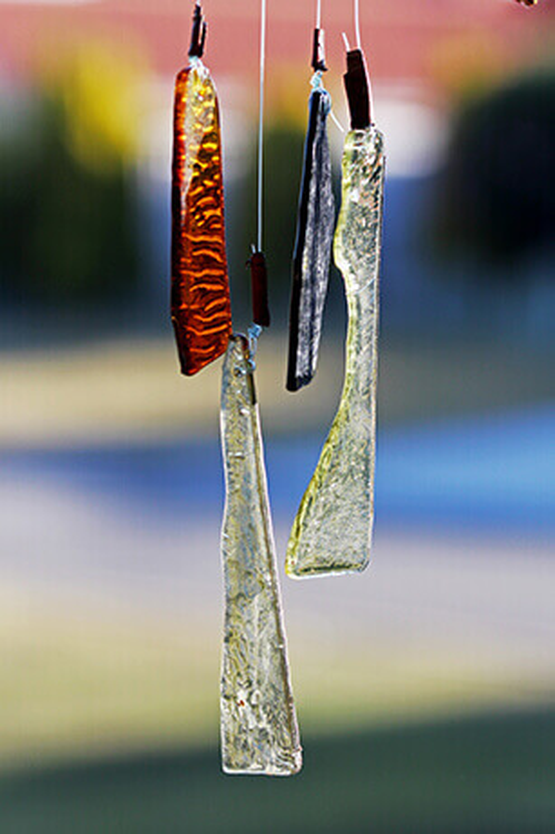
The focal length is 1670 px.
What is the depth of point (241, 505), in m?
0.422
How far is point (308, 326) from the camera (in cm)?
41.4
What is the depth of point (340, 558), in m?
0.436
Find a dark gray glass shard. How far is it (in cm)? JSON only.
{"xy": [311, 246], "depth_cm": 41.2}
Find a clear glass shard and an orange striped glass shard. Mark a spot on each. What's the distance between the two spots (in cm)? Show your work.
Clear glass shard: pixel (355, 418), depth ≈ 43.2 cm
Orange striped glass shard: pixel (197, 225), depth ≈ 41.0 cm
Difference in the image plane ≈ 6.2 cm
Depth difference = 43.2 - 41.0 = 2.2 cm
Straight-line distance = sqrt(difference in the image plane^2 + depth difference^2) = sqrt(6.2^2 + 2.2^2) = 6.6 cm
